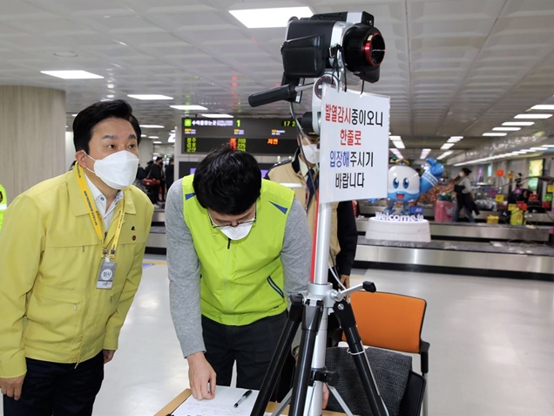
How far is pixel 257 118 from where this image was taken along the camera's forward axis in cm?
1089

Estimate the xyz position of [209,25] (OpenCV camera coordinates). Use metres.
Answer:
(-0.72, -1.94, 5.19)

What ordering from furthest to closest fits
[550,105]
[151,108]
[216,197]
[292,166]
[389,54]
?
[151,108]
[550,105]
[389,54]
[292,166]
[216,197]

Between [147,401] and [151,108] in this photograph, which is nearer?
[147,401]

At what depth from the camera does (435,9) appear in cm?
447

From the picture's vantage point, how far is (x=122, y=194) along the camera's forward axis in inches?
78.9

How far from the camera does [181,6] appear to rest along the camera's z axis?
4.58m

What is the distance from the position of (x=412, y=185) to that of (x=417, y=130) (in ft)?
24.4

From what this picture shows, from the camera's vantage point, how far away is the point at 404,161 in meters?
12.6

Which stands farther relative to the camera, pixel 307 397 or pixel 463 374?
pixel 463 374

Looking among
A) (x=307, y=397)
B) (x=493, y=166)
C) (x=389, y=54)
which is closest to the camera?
(x=307, y=397)

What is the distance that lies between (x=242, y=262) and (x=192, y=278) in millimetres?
186

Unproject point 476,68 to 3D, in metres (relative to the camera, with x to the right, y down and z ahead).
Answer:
(2.79, -1.95, 6.82)

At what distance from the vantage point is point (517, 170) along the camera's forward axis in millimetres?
34064

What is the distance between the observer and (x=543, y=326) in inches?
211

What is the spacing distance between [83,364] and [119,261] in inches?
16.8

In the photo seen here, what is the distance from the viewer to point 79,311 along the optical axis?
1801 millimetres

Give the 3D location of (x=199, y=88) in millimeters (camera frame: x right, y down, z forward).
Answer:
(-1454, -2250, 9190)

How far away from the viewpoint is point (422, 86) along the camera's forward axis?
8347mm

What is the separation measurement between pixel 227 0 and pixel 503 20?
2.66 meters

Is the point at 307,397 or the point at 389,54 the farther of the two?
the point at 389,54

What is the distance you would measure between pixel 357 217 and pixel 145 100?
6.49 m

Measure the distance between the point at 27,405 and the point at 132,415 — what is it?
1.49m
